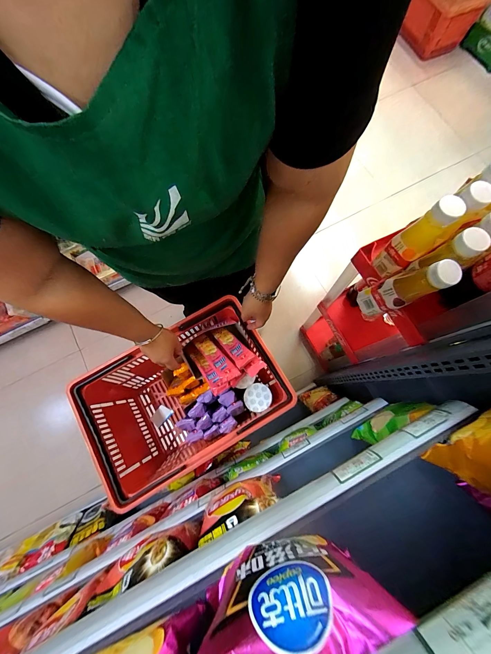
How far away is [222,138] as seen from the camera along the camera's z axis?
0.638 ft

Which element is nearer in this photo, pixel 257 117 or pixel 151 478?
pixel 257 117

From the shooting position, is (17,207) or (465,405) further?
(465,405)

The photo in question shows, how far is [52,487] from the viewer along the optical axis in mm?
1243

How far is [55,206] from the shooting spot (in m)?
0.208

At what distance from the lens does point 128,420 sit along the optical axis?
0.760 metres

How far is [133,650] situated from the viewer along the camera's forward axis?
244 millimetres

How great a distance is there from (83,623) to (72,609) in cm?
10.0

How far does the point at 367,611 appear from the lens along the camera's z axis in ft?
0.548

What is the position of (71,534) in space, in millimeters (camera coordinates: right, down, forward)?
(-588, 701, 876)

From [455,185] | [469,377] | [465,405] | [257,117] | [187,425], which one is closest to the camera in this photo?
[257,117]

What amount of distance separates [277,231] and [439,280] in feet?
0.809

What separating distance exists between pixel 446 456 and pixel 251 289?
0.380 meters

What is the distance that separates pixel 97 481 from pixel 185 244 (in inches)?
55.12

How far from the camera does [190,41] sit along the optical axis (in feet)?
0.453

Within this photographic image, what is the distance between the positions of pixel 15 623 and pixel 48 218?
0.698m

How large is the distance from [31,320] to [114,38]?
1.374 m

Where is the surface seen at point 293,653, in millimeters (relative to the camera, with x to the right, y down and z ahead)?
(28, 193, 153)

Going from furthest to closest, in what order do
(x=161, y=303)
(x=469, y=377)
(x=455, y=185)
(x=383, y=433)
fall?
(x=455, y=185) > (x=161, y=303) > (x=383, y=433) > (x=469, y=377)

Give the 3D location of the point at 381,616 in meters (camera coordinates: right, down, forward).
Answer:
(0.085, 0.182, 0.163)

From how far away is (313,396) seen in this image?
1002 millimetres

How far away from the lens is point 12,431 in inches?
51.38

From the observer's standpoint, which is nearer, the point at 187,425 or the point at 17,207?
the point at 17,207
